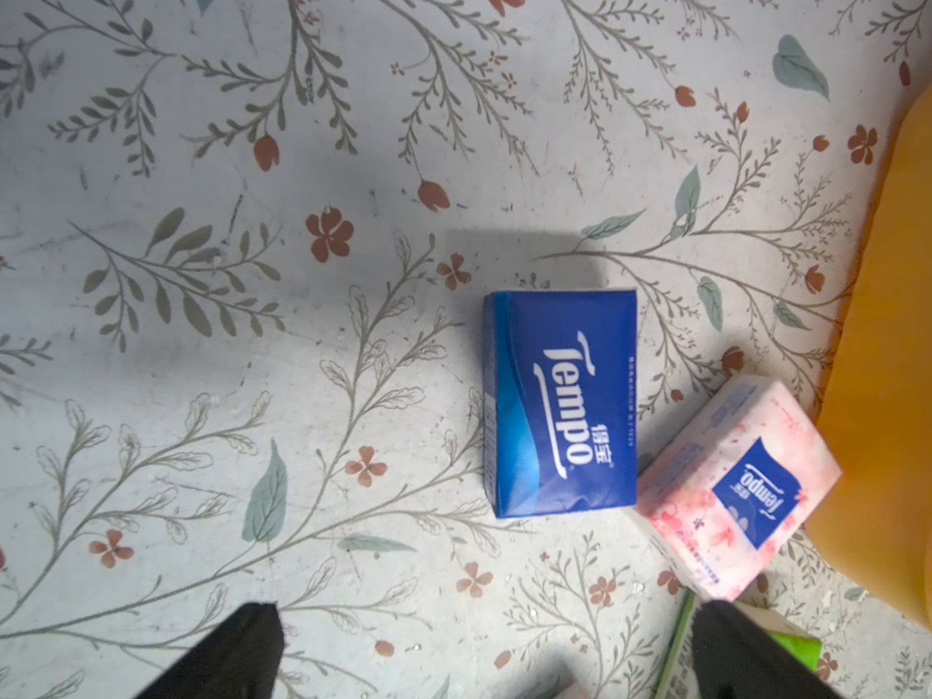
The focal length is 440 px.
The dark blue packet seen at (562, 403) — how much sideways and how much up or down to line up?
A: 28 millimeters to the right and 13 millimeters up
B: 28 millimeters to the left and 13 millimeters up
A
Distance between end-effector fingertips and the pink packet seen at (737, 479)?
A: 73 millimeters
B: 120 millimeters
C: 44 millimeters
D: 200 millimeters
B
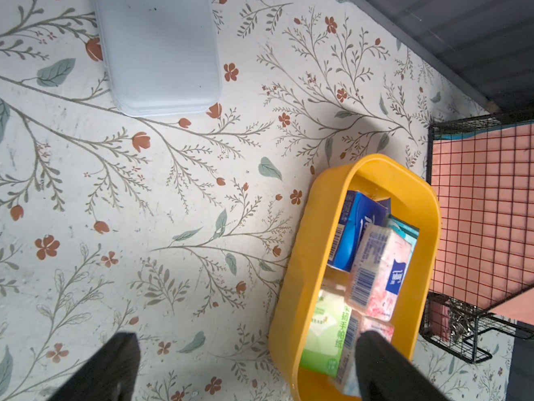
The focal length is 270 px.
The grey case seen at (157, 32) — how much sideways and how much up or down to line up?
A: 65 millimeters to the right and 95 millimeters up
B: 65 millimeters to the left and 95 millimeters up
C: 65 millimeters to the right and 95 millimeters down
D: 65 millimeters to the left and 95 millimeters down
B
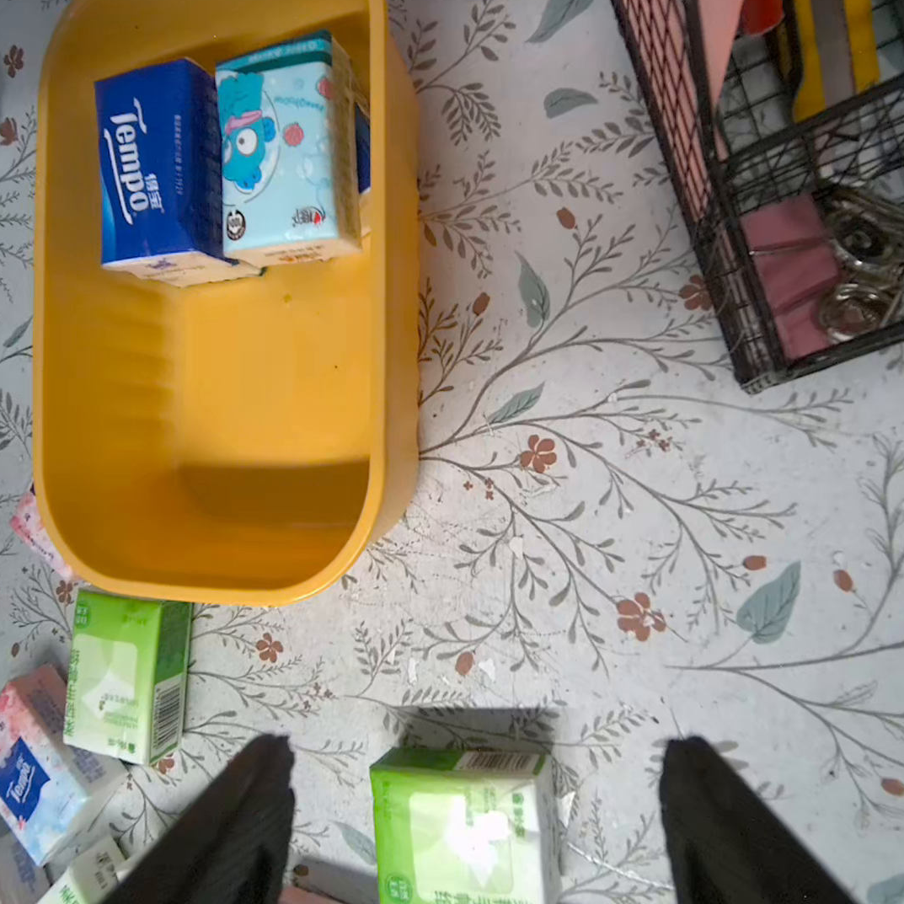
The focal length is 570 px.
The lime-green packet seen at (460, 831) — how much sideways and how much up or down to line up?
A: 10 millimeters to the left and 143 millimeters up
B: 10 millimeters to the left and 143 millimeters down
B
